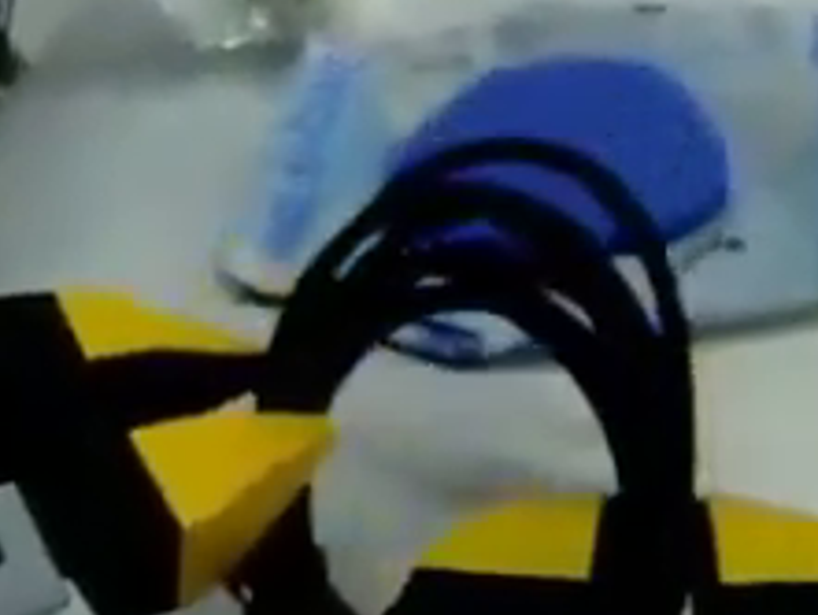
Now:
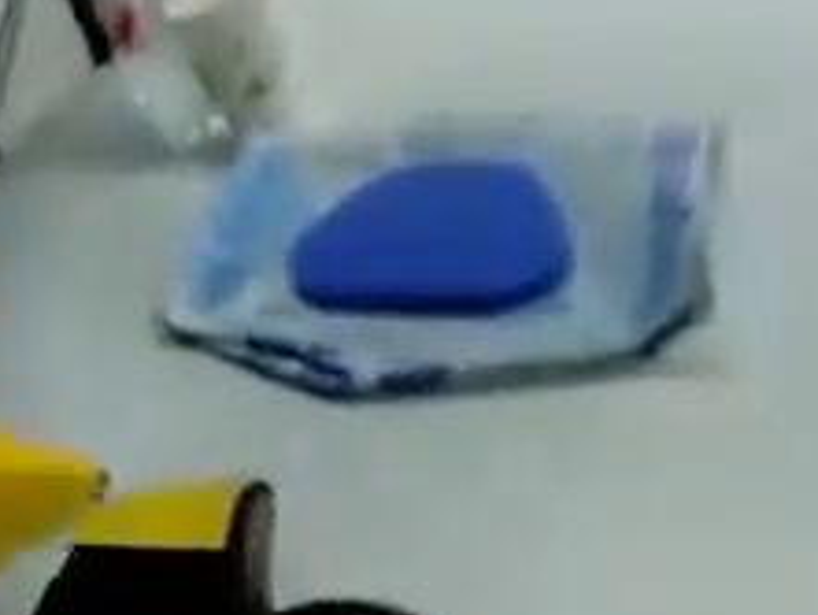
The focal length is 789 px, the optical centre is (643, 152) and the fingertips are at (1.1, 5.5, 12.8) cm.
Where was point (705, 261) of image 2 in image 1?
out of view
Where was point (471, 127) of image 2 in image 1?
[578, 21]
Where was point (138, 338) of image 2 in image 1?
[208, 298]
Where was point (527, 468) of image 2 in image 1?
[737, 444]
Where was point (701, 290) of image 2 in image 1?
out of view
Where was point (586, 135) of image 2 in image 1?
[723, 28]
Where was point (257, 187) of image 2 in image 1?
[325, 102]
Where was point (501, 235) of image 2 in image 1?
[644, 157]
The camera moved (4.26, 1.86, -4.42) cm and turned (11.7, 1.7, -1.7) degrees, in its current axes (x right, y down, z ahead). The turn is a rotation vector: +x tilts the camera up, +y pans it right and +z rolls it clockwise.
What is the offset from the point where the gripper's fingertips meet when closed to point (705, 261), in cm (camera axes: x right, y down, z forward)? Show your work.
Match in image 1: out of view, so can't triangulate
Estimated depth ≈ 22.5 cm
Right of the camera = (x - centre x) · depth / focal length = (705 - 643) · 22.5 / 789 = 1.8 cm
Down from the camera = (y - centre y) · depth / focal length = (261 - 152) · 22.5 / 789 = 3.1 cm
Offset = (right, down, depth) - fingertips = (1.8, 3.1, 22.5) - (1.1, 5.5, 12.8) = (0.7, -2.4, 9.7) cm
Between the fingers? no
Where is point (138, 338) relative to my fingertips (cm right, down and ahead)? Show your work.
Match in image 1: (208, 298)
Lens distortion: too large to triangulate
Estimated depth ≈ 26.8 cm
Right of the camera ≈ -20.7 cm
Down from the camera ≈ 7.6 cm
Offset = (right, down, depth) - fingertips = (-20.7, 7.6, 26.8) - (1.1, 5.5, 12.8) = (-21.8, 2.1, 14.0) cm
Between the fingers? no
